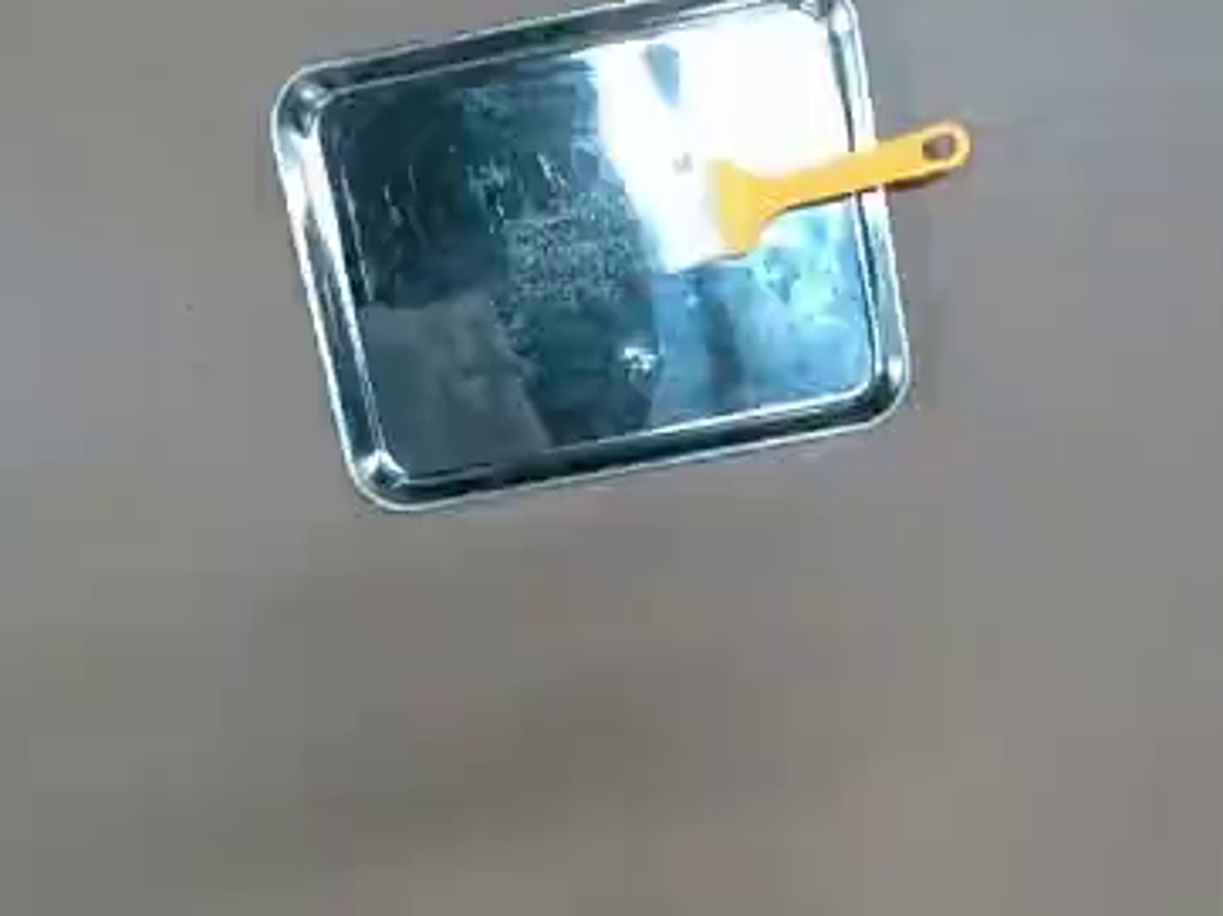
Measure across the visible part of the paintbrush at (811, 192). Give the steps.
Physical size: about 10.8 cm
Edge pixels: (716, 208), (956, 168)
Size in pixels = sqrt((956 - 716)^2 + (208 - 168)^2) = 243 px
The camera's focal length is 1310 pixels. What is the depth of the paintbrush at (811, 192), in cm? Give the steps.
Distance from the camera = focal length * physical size / size in pixels = 1310 * 10.8 / 243 = 58.2 cm
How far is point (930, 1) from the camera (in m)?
0.585
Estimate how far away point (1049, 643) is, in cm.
63.6
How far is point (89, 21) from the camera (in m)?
0.596
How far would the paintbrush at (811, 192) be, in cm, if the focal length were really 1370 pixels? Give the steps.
Distance from the camera = focal length * physical size / size in pixels = 1370 * 10.8 / 243 = 60.9 cm
